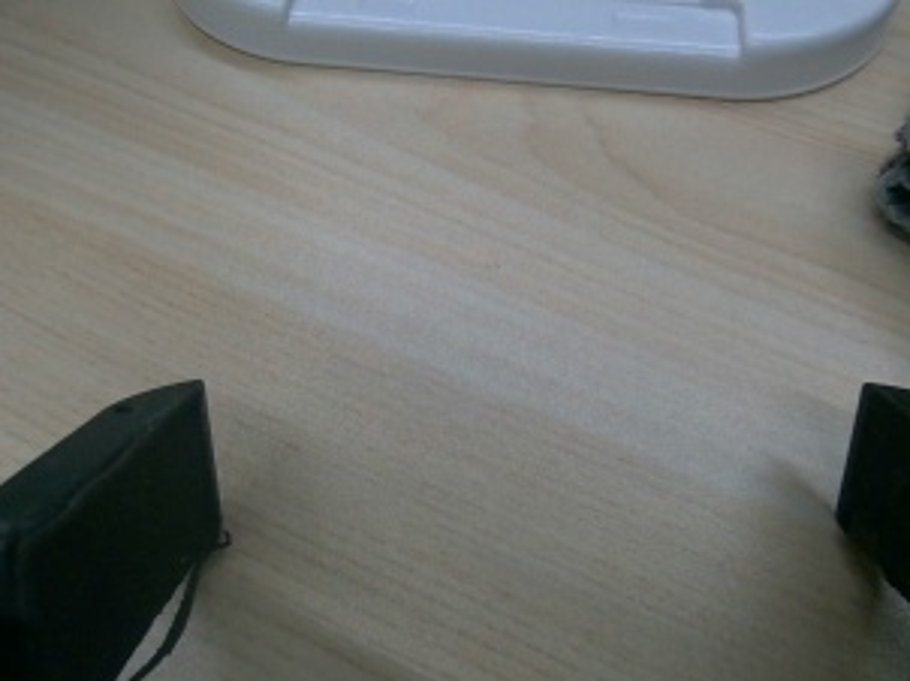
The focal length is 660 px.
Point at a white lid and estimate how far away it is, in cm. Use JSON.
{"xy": [724, 49], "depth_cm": 13.0}
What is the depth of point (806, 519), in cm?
9.7
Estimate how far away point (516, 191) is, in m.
0.126
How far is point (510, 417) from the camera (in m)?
0.105
